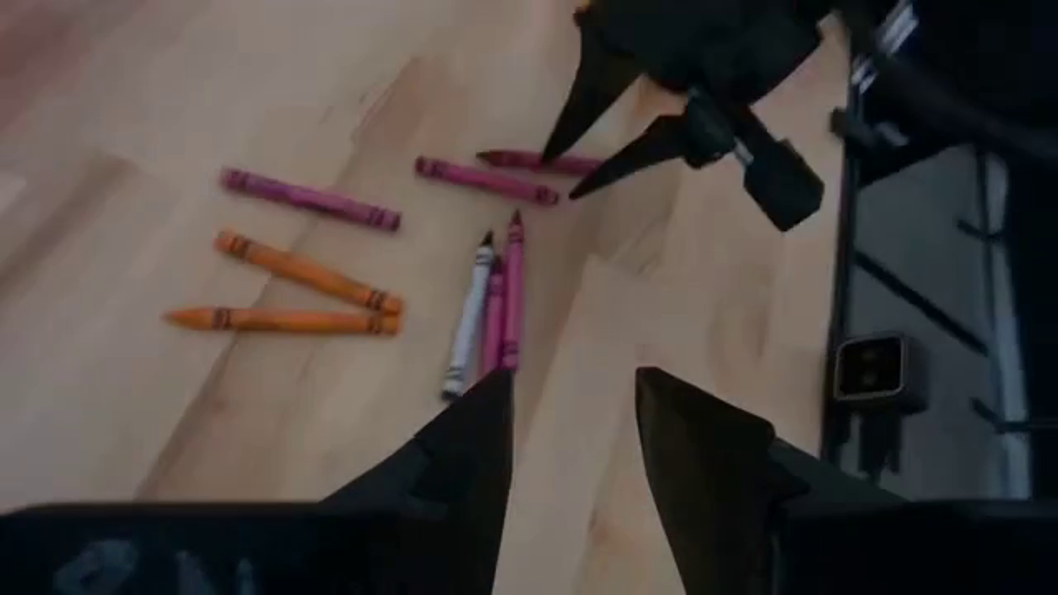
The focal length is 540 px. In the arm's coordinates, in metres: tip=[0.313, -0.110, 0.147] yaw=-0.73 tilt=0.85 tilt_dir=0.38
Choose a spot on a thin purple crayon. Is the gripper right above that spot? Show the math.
Thin purple crayon: at (519, 159)
Spot straight below the gripper: (400, 462)
Error right in the image ≈ 0.049 m
Error up in the image ≈ 0.169 m
Image right, in the arm's axes = (cos(yaw), sin(yaw)) = (cos(-0.73), sin(-0.73)) = (0.745, -0.667)
Image up, in the arm's axes = (-sin(yaw), cos(yaw)) = (0.667, 0.745)
Move = error right × image right + error up × image up = 0.049 × (0.745, -0.667) + 0.169 × (0.667, 0.745) = (0.149, 0.093) m
Goal = tip + move = (0.313, -0.110) + (0.149, 0.093) = (0.462, -0.017) m
Length of the move = √(0.149² + 0.093²) = 0.176 m
Lined up (within 0.02 m)? 0.176 ≥ 0.02, so no
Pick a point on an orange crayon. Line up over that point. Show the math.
Orange crayon: at (285, 263)
Spot straight below the gripper: (400, 462)
Error right in the image ≈ -0.061 m
Error up in the image ≈ 0.081 m
Image right, in the arm's axes = (cos(yaw), sin(yaw)) = (cos(-0.73), sin(-0.73)) = (0.745, -0.667)
Image up, in the arm's axes = (-sin(yaw), cos(yaw)) = (0.667, 0.745)
Move = error right × image right + error up × image up = -0.061 × (0.745, -0.667) + 0.081 × (0.667, 0.745) = (0.009, 0.101) m
Goal = tip + move = (0.313, -0.110) + (0.009, 0.101) = (0.322, -0.009) m
Length of the move = √(0.009² + 0.101²) = 0.101 m
Lined up already (within 0.02 m)? 0.101 ≥ 0.02, so no
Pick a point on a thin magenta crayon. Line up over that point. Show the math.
Thin magenta crayon: at (516, 232)
Spot straight below the gripper: (400, 462)
Error right in the image ≈ 0.048 m
Error up in the image ≈ 0.121 m
Image right, in the arm's axes = (cos(yaw), sin(yaw)) = (cos(-0.73), sin(-0.73)) = (0.745, -0.667)
Image up, in the arm's axes = (-sin(yaw), cos(yaw)) = (0.667, 0.745)
Move = error right × image right + error up × image up = 0.048 × (0.745, -0.667) + 0.121 × (0.667, 0.745) = (0.116, 0.058) m
Goal = tip + move = (0.313, -0.110) + (0.116, 0.058) = (0.429, -0.052) m
Length of the move = √(0.116² + 0.058²) = 0.130 m
Lined up already (within 0.02 m)? 0.130 ≥ 0.02, so no
